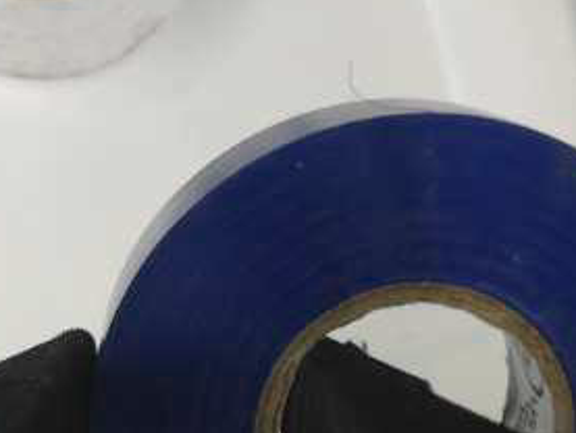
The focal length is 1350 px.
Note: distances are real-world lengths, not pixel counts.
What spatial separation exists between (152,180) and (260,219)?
0.656 feet

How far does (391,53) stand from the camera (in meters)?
0.348

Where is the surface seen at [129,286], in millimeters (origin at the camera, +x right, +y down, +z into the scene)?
(-16, 7, 139)

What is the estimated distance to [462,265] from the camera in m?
0.144

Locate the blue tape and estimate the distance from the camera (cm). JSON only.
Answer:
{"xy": [456, 259], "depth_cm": 14.4}

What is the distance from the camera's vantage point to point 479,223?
14.4cm

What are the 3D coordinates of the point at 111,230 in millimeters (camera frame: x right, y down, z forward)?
(-44, 3, 335)

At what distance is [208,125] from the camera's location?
1.111ft

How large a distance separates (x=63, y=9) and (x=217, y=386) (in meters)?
0.184

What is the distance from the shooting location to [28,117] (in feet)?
1.081

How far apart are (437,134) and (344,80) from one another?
0.207m

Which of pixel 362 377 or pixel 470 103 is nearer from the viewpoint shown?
pixel 362 377

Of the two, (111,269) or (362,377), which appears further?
(111,269)

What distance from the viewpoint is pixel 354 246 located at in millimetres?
142

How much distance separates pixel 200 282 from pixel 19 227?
199 mm

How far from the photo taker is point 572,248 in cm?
14.6

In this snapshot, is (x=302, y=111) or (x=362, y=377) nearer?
(x=362, y=377)

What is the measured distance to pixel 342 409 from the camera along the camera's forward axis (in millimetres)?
122
